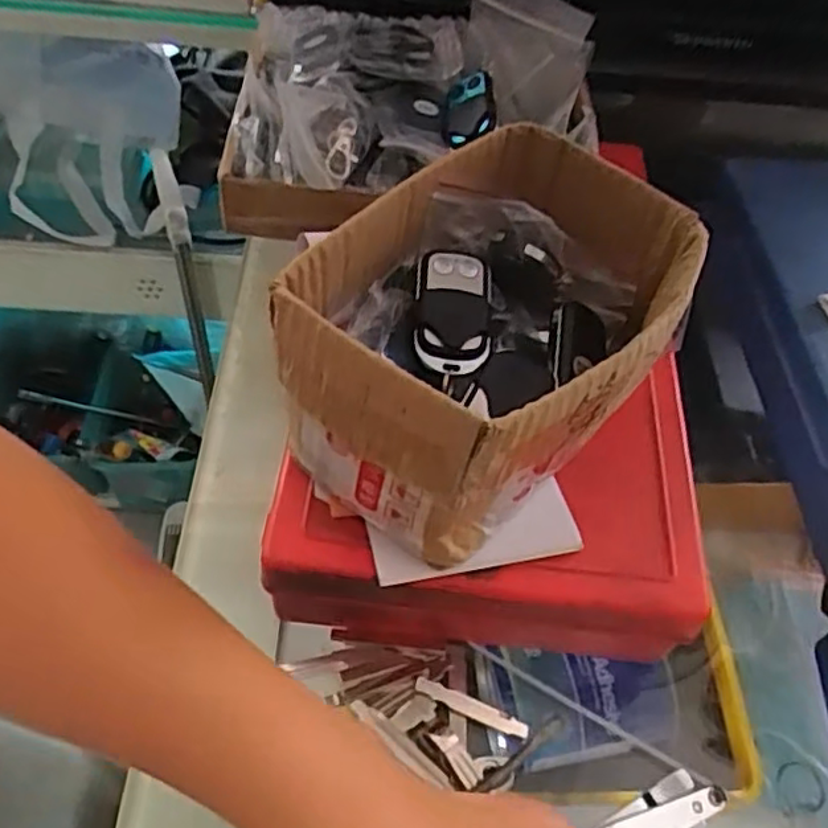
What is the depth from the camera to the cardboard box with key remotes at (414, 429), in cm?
31.1
